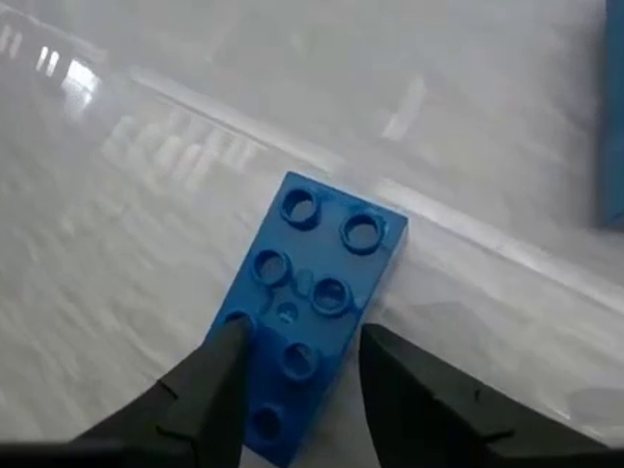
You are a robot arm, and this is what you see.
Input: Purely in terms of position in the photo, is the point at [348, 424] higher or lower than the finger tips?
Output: lower
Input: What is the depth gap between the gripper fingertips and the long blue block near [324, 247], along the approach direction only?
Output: 0.008m
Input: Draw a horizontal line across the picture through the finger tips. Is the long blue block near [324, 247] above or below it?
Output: above
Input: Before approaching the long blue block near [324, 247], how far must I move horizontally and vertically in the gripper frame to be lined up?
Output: right by 0.004m and up by 0.021m
